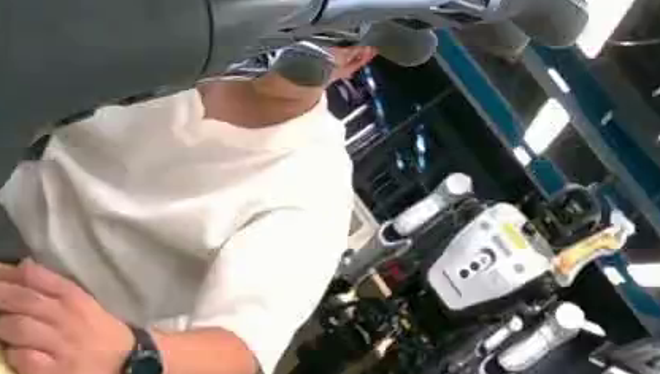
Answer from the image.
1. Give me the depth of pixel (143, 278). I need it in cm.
~98.9 centimetres
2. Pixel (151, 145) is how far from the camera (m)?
~0.980 metres
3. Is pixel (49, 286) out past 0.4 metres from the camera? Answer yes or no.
Yes
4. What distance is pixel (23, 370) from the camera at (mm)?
~590 millimetres
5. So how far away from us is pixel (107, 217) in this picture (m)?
~0.970 metres
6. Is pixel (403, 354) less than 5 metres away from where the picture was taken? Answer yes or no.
Yes
